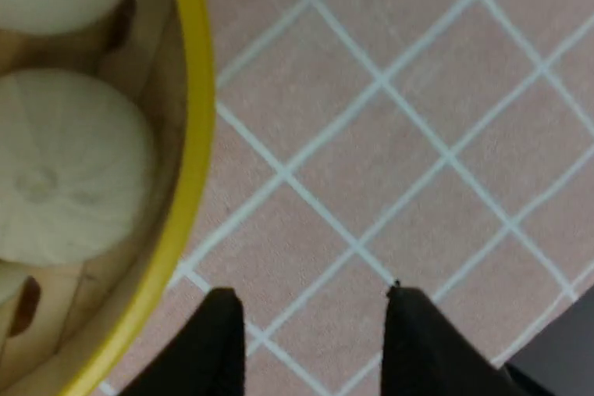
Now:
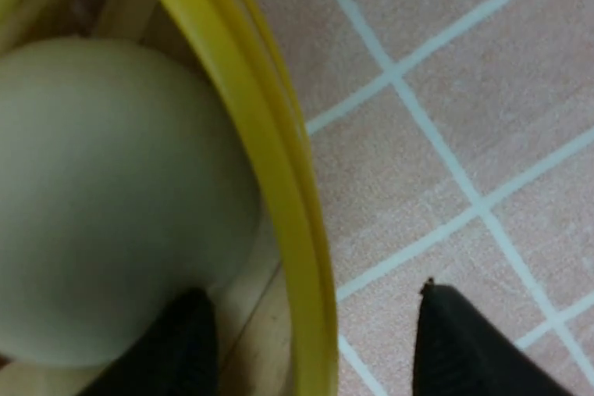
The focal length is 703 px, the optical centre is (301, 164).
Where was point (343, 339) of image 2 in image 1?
[235, 103]
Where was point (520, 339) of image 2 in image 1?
[363, 88]
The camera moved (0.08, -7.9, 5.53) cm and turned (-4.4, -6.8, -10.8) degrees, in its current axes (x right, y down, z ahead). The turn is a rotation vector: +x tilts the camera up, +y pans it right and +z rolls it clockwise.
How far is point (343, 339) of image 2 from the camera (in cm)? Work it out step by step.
Same point in image 1: (235, 103)
Lens distortion: small
Corrected for the turn = (235, 103) rotated by (4.4, 6.8, 10.8) degrees = (336, 45)
Disparity in y = 45 − 339 = -294 px
Pixels from centre = 45 − 164 = -119 px
Depth = (focal length × move down − pixels from centre × move ahead) ÷ disparity = (703 × (-7.9) − (-119) × 5.53) ÷ (-294) = (-5553.7 − (-658.07)) ÷ (-294) = -4895.63 ÷ (-294) = 16.7 cm
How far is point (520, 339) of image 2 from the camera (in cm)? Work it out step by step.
Same point in image 1: (363, 88)
Lens distortion: small
Corrected for the turn = (363, 88) rotated by (4.4, 6.8, 10.8) degrees = (468, 53)
Disparity in y = 53 − 339 = -286 px
Pixels from centre = 53 − 164 = -111 px
Depth = (focal length × move down − pixels from centre × move ahead) ÷ disparity = (703 × (-7.9) − (-111) × 5.53) ÷ (-286) = (-5553.7 − (-613.83)) ÷ (-286) = -4939.87 ÷ (-286) = 17.3 cm
